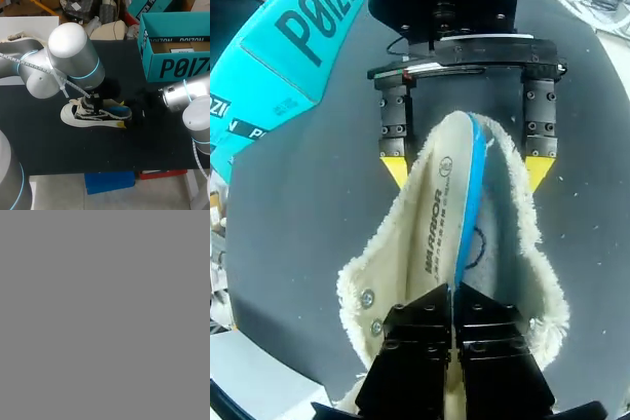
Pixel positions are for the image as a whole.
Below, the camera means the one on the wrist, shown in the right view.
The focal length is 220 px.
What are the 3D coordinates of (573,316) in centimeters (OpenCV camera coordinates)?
(12.7, 9.4, 13.5)

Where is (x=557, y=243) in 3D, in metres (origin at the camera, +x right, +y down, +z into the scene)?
(0.115, 0.030, 0.156)

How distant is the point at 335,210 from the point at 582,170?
27.1 centimetres

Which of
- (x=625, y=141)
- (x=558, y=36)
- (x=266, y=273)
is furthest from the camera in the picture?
(x=266, y=273)

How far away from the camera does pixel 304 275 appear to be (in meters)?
0.251

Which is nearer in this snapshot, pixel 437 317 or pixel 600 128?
pixel 437 317

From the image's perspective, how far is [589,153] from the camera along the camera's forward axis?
15.9 centimetres

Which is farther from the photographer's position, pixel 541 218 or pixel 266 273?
pixel 266 273

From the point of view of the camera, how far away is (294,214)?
284 millimetres

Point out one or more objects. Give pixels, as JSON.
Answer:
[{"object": "insole", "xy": [447, 196]}, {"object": "shoe", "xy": [527, 233]}]

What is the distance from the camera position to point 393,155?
0.554 feet

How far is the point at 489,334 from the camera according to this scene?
0.071 m

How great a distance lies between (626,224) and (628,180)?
0.150ft

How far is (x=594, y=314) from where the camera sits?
12.7 centimetres

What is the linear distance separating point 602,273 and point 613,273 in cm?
1.2

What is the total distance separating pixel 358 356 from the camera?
7.80 inches

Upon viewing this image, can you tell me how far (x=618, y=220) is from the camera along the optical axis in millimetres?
136

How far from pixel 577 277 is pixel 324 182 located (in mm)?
305
